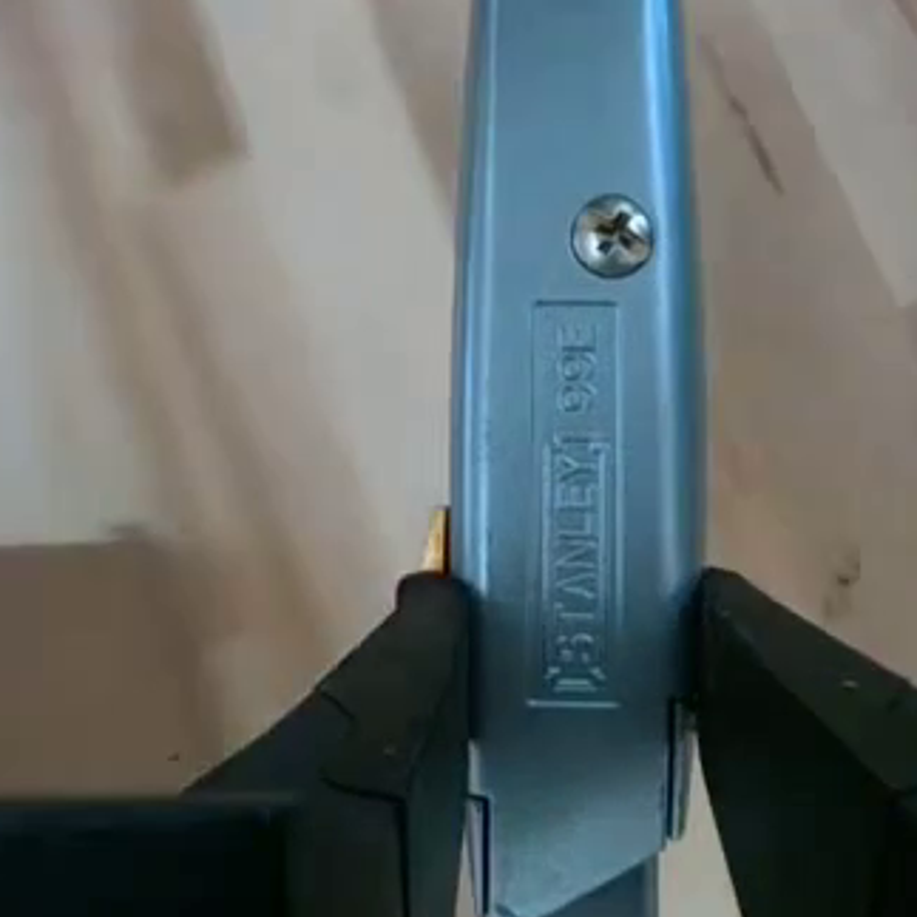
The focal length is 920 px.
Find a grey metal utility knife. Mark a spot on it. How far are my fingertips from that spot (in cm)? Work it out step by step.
Where the fingertips would meet: at (588, 623), depth ≈ 11.0 cm
Grey metal utility knife: at (583, 367), depth ≈ 10.0 cm
Forward = object depth - fingertip depth = 10.0 - 11.0 = -1.0 cm
Right of the fingertips ≈ -0.1 cm
Down from the fingertips ≈ -2.9 cm
Distance = √(forward² + right² + down²) = √((-1.0)² + (-0.1)² + (-2.9)²) = 3.1 cm
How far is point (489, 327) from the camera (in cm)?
10.2
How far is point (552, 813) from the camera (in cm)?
9.8
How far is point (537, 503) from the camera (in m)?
0.099
